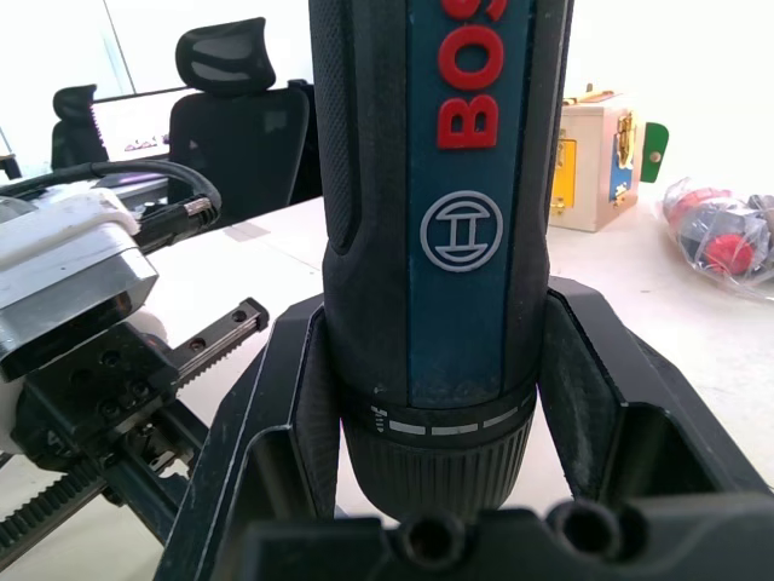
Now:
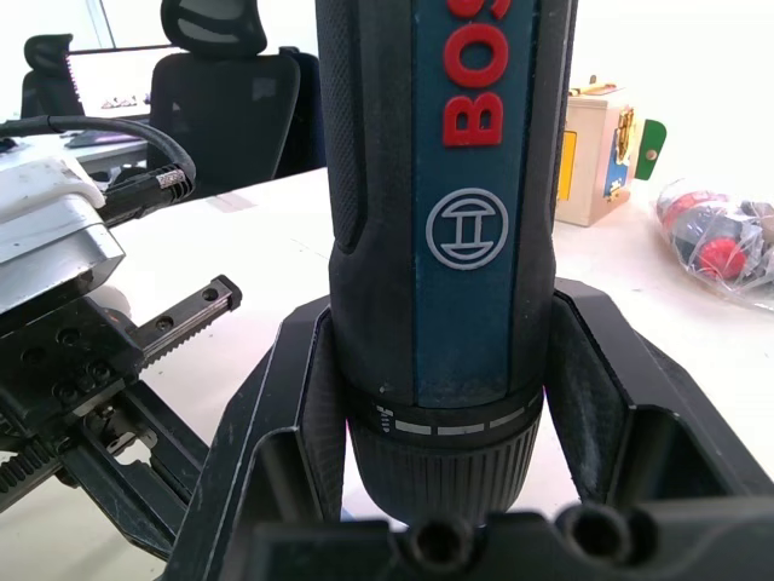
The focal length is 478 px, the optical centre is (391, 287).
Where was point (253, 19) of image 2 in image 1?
[262, 57]
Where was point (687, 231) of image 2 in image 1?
[692, 229]
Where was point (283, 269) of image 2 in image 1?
[294, 291]
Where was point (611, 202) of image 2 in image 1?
[617, 207]
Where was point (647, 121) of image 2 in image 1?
[648, 124]
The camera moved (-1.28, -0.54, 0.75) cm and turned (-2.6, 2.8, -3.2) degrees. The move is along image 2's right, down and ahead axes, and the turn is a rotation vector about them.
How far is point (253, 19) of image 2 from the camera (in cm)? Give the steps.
Same point in image 1: (262, 57)
Lens distortion: small
Corrected for the turn = (262, 57) rotated by (2.6, -2.8, 3.2) degrees = (247, 18)
Parallax in x = 247 - 253 = -6 px, too small to triangulate
Depth by eye ≈ 105.8 cm
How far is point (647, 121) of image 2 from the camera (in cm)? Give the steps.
Same point in image 1: (648, 124)
Lens distortion: small
Corrected for the turn = (648, 124) rotated by (2.6, -2.8, 3.2) degrees = (632, 118)
Parallax in x = 632 - 647 = -15 px
Pixels from centre = 632 - 391 = 241 px
Depth = (focal length · move right - pixels from centre · move ahead) / parallax = (478 · (-1.28) - 241 · 0.75) / (-15) = (-611.84 - 180.75) / (-15) = -792.59 / (-15) = 52.8 cm
